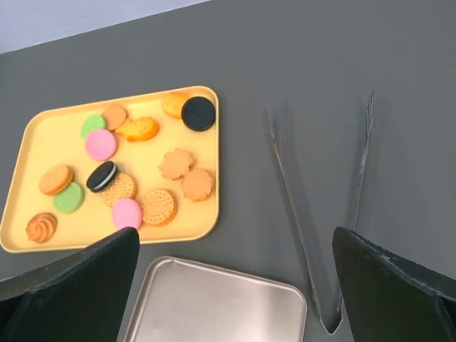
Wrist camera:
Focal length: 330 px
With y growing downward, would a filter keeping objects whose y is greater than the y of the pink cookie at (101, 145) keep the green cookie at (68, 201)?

Yes.

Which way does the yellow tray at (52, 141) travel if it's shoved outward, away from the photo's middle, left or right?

Left.

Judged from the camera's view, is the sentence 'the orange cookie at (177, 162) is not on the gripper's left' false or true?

False.

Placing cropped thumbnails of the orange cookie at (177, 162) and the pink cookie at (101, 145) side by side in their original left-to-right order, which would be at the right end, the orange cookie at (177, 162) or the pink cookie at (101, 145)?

The orange cookie.

